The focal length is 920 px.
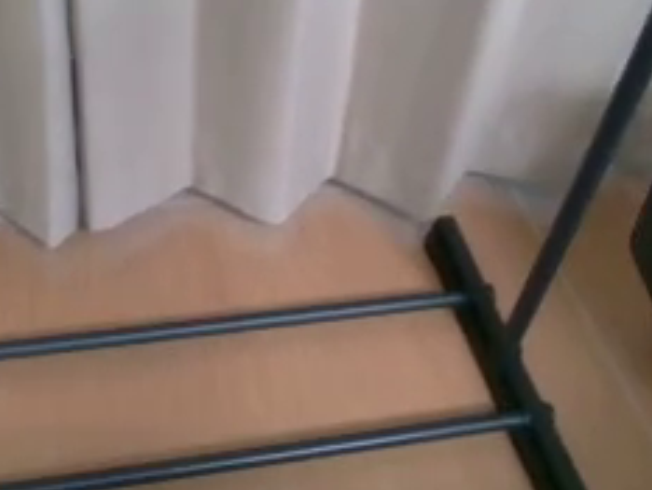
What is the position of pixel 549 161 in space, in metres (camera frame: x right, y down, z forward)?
(0.283, -0.108, 1.208)

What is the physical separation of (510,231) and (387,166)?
197mm

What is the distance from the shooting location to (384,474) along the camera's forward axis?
93.5 cm

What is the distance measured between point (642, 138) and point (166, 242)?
2.112 ft

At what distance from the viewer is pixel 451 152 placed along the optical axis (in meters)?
1.10

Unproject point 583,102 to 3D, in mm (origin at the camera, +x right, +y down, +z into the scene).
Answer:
(304, -171, 1132)

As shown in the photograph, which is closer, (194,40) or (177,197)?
(194,40)

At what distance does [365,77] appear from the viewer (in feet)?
3.47

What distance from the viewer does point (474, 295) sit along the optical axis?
107.8 centimetres

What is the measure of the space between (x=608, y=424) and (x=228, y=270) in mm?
458

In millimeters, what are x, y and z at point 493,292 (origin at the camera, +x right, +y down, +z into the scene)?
(191, 55, 1086)

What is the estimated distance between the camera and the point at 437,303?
3.544ft

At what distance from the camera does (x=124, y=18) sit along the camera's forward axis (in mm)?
854

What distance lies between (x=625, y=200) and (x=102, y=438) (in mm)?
774

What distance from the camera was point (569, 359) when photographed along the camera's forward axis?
3.517ft

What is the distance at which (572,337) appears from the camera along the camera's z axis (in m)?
1.10

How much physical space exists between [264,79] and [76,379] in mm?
374

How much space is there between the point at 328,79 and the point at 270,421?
0.38m

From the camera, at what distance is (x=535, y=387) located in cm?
103.9

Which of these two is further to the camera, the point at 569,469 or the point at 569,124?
the point at 569,124

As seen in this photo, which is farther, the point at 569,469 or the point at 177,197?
the point at 177,197
